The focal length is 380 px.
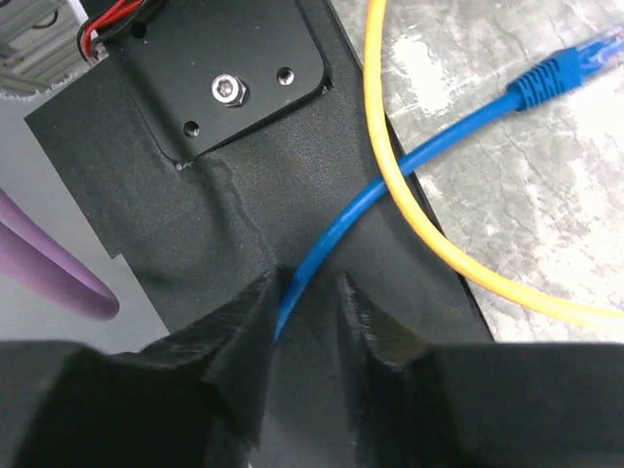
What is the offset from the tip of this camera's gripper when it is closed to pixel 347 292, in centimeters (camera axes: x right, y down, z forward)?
(1.4, 0.0, -3.3)

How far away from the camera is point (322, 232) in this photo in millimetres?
153

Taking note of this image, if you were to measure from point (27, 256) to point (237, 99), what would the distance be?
8.4 cm

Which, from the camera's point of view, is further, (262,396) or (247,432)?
(262,396)

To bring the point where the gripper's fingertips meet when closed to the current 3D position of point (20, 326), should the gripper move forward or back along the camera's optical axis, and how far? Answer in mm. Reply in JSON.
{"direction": "forward", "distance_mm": 21}

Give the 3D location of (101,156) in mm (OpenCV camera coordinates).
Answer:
(-88, -30, 153)

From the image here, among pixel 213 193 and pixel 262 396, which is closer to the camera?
pixel 262 396

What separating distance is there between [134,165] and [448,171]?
0.407ft

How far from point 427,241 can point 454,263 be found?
0.038 feet

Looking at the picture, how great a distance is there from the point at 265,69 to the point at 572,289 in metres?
0.146

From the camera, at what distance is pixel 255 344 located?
10.3 cm

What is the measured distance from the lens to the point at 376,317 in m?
0.096

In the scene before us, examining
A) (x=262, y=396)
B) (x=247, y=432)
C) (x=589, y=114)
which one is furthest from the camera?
(x=589, y=114)

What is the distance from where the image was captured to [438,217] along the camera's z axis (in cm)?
15.1

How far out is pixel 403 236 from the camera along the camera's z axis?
5.97 inches

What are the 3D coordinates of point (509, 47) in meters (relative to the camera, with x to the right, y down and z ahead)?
(0.069, -0.067, 0.139)

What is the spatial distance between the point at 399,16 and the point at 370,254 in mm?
90

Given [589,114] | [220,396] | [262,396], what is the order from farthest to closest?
[589,114]
[262,396]
[220,396]

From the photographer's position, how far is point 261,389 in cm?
11.4

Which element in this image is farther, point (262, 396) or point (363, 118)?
point (363, 118)

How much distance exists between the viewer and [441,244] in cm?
12.6

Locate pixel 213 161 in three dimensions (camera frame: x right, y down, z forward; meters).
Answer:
(-0.042, -0.028, 0.151)

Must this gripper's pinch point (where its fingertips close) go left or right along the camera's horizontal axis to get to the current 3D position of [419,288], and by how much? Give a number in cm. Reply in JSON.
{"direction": "right", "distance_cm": 4.6}

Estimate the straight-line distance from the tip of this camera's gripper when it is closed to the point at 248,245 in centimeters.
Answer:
2.8

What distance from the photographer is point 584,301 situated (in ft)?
0.496

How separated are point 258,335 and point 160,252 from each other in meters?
0.073

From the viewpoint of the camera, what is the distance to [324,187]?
0.493ft
